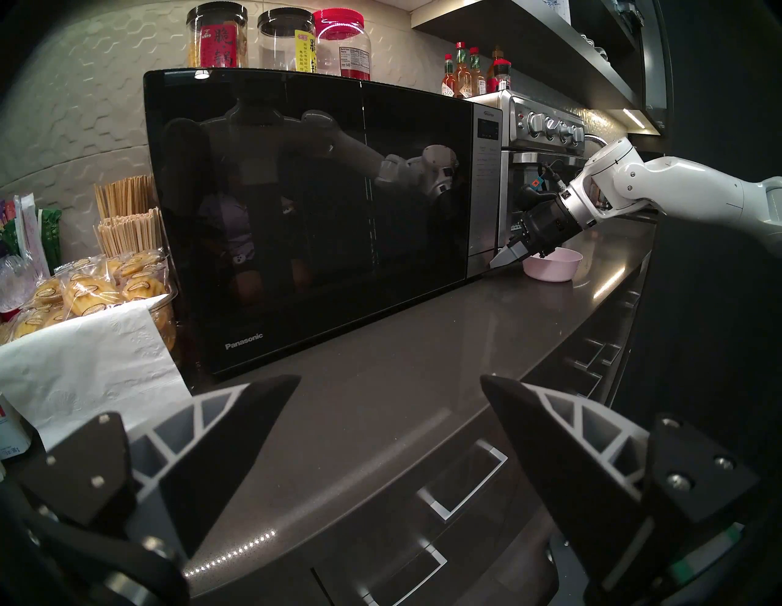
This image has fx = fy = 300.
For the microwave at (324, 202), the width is 0.29 m.
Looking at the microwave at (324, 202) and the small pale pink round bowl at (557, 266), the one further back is the small pale pink round bowl.
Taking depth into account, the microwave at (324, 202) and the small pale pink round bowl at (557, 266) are 0.44 m apart.
